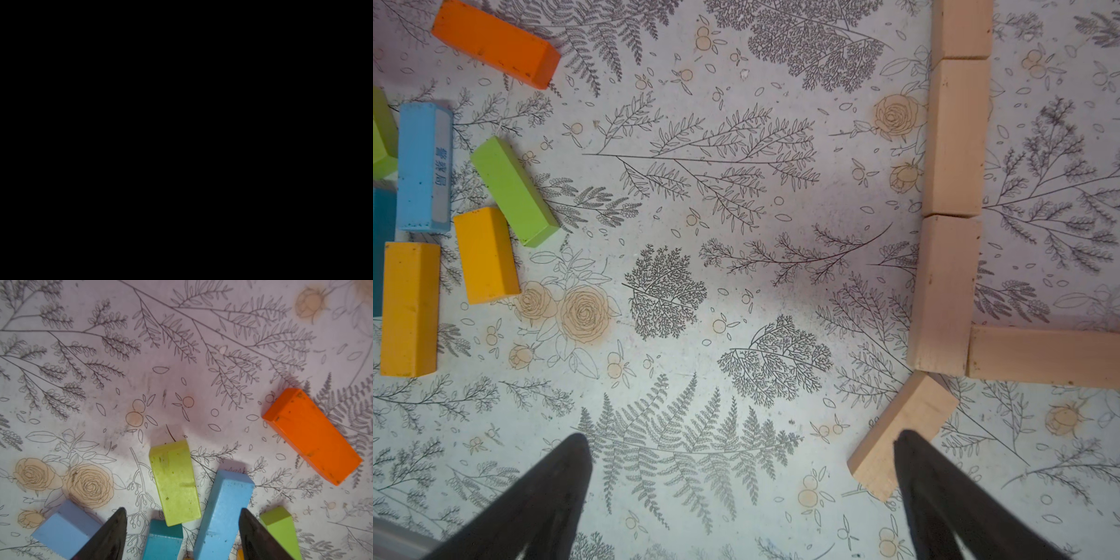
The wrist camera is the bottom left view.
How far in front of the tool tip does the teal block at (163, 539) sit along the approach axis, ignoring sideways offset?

1.3 centimetres

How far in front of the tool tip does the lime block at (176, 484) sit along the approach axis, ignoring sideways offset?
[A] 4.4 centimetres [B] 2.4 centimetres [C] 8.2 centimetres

[B]

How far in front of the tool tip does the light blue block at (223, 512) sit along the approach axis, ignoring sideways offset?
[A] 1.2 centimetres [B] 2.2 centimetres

[B]

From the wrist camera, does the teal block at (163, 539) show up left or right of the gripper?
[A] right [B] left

[B]

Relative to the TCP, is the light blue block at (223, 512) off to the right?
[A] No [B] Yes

[B]

